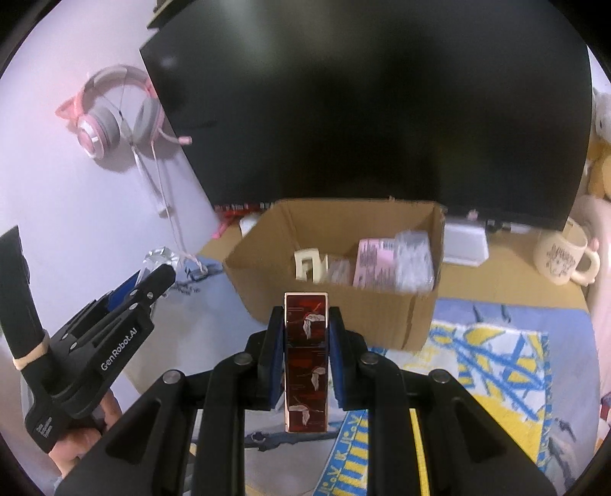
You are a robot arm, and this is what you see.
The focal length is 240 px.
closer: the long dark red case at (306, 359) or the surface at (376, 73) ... long dark red case at (306, 359)
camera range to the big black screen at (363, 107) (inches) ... 8.4
